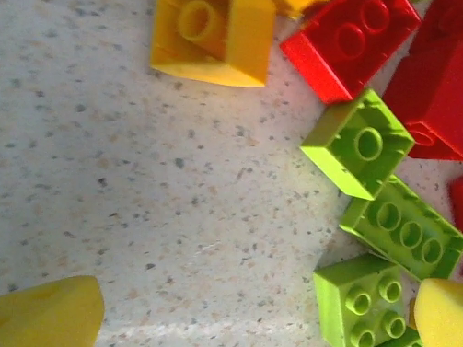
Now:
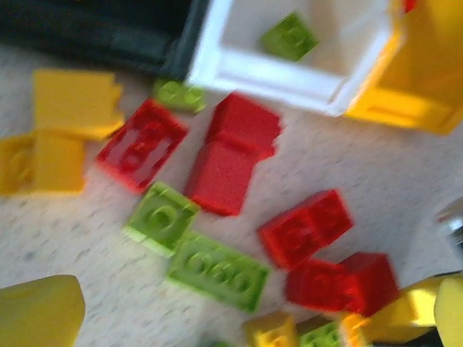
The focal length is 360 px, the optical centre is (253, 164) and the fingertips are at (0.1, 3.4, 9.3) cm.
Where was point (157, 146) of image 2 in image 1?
[374, 36]
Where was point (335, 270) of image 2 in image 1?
out of view
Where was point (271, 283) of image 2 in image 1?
[459, 256]
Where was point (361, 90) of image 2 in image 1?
out of view
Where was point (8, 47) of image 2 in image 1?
out of view
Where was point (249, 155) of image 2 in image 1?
out of view
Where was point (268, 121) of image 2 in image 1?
out of view
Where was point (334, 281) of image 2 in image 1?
out of view
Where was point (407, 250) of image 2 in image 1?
out of view
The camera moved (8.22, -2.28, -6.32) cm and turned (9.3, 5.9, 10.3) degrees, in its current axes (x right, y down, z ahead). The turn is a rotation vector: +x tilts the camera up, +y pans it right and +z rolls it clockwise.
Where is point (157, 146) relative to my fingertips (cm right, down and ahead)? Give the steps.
Match in image 1: (374, 36)
Lens distortion: small
Corrected for the turn = (374, 36) rotated by (-9.3, -5.9, -10.3) degrees = (312, 86)
Disparity in x = 312 - 157 = 155 px
Pixels from centre = 312 - 253 = 59 px
Depth = (focal length * move right - pixels from centre * move ahead) / disparity = (360 * 8.22 - 59 * (-6.32)) / 155 = (2959.2 - (-372.88)) / 155 = 3332.08 / 155 = 21.5 cm
Right of the camera = (x - centre x) * depth / focal length = (157 - 253) * 21.5 / 360 = -5.7 cm
Down from the camera = (y - centre y) * depth / focal length = (146 - 164) * 21.5 / 360 = -1.1 cm
From the fingertips = (right, down, depth) - fingertips = (-5.7, -1.1, 21.5) - (0.1, 3.4, 9.3) = (-5.8, -4.5, 12.2) cm
Between the fingers? no
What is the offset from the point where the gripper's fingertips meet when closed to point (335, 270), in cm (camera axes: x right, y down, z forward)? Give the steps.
Match in image 1: out of view, so can't triangulate
Estimated depth: about 25.3 cm
Right of the camera = (x - centre x) * depth / focal length = (335 - 253) * 25.3 / 360 = 5.8 cm
Down from the camera = (y - centre y) * depth / focal length = (270 - 164) * 25.3 / 360 = 7.4 cm
From the fingertips = (right, down, depth) - fingertips = (5.8, 7.4, 25.3) - (0.1, 3.4, 9.3) = (5.7, 4.0, 16.0) cm
Between the fingers? no
